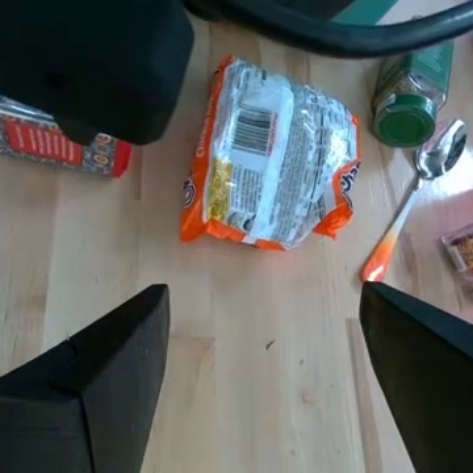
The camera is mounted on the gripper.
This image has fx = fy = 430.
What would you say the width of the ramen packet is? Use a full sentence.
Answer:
Side to side, the width of the ramen packet is about 4.1in.
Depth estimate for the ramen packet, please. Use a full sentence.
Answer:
The photo places the ramen packet at a depth of 10.1in.
